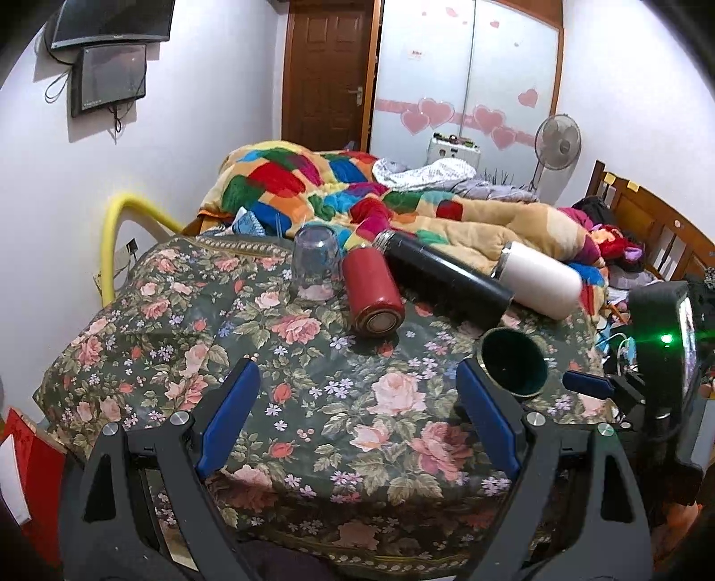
the red flask at pixel 373,295 est. width (centimetres) = 5.6
depth at the red flask at pixel 373,295 (centimetres) = 29.1
the yellow padded rail at pixel 145,204 depth (centimetres) = 97.5
distance between the colourful quilt at pixel 291,186 and the red flask at pixel 373,295 (centimetres) = 56.4
